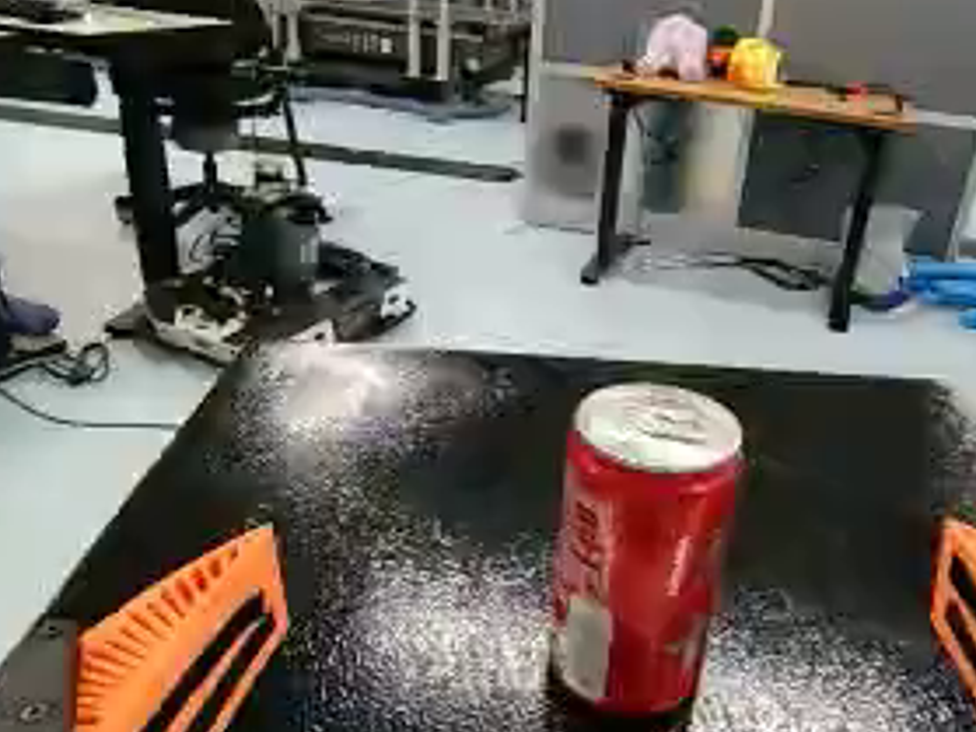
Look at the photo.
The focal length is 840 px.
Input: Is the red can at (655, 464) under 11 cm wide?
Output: Yep
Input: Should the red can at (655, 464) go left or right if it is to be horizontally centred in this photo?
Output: left
